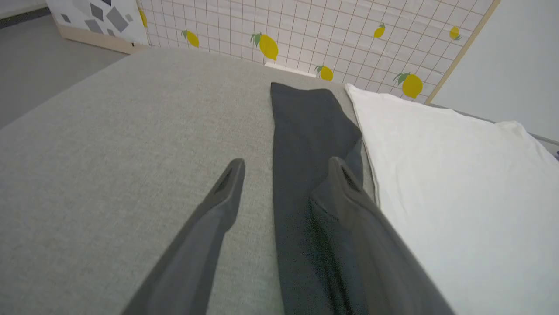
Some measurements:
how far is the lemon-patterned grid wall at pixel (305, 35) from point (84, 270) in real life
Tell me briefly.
Estimated: 84.1 cm.

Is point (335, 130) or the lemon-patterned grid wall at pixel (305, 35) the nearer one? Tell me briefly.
Pretty sure it's point (335, 130).

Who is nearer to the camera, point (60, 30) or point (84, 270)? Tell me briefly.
Point (84, 270) is closest.

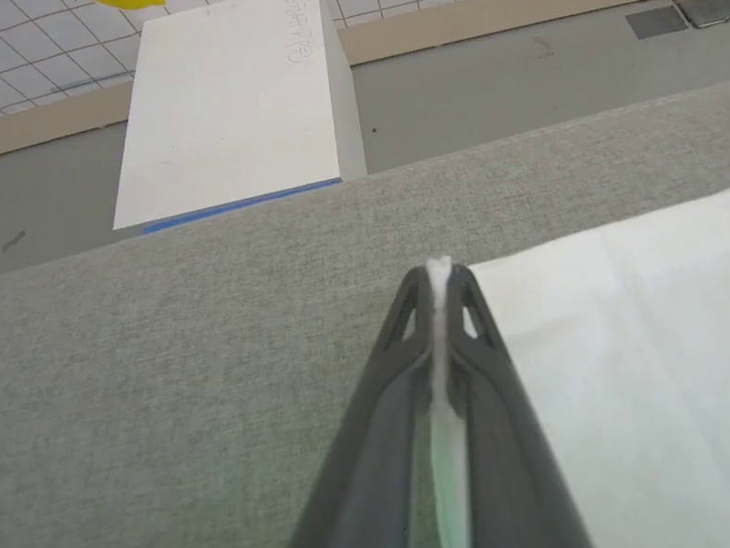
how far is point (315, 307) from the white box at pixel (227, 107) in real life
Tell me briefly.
Estimated: 39.7 cm.

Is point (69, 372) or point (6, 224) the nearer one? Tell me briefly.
Pretty sure it's point (69, 372).

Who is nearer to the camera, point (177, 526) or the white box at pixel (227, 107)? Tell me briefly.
Point (177, 526) is closest.

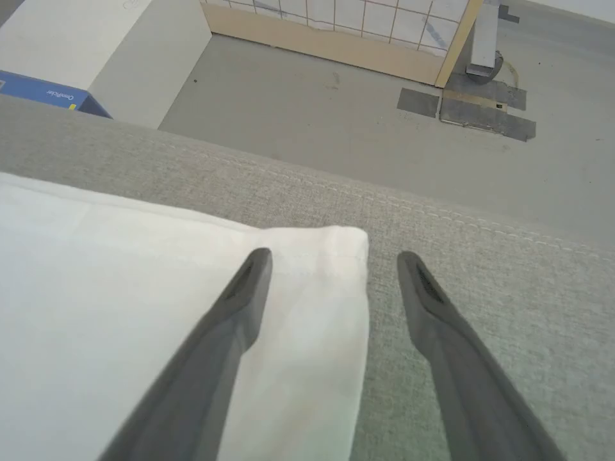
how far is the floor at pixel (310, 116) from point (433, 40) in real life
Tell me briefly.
Estimated: 21.8 cm.

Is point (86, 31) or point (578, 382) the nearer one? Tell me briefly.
Pretty sure it's point (578, 382).

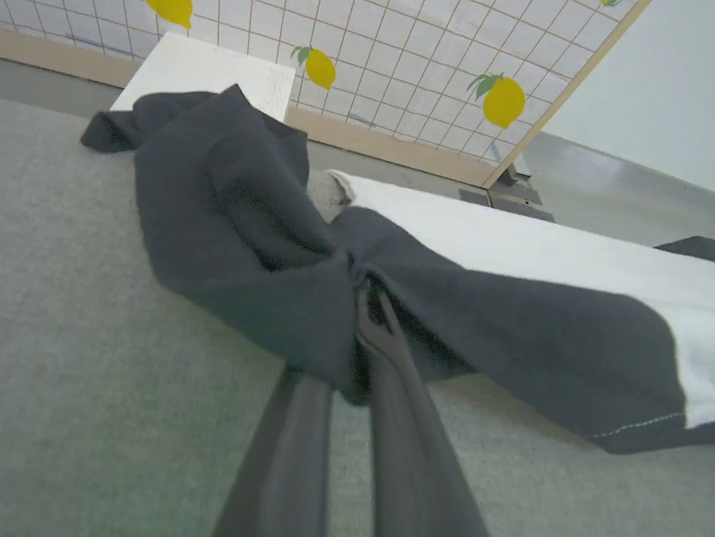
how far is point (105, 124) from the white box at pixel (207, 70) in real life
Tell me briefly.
Estimated: 44.1 cm.

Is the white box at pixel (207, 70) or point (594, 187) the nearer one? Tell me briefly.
Pretty sure it's the white box at pixel (207, 70).

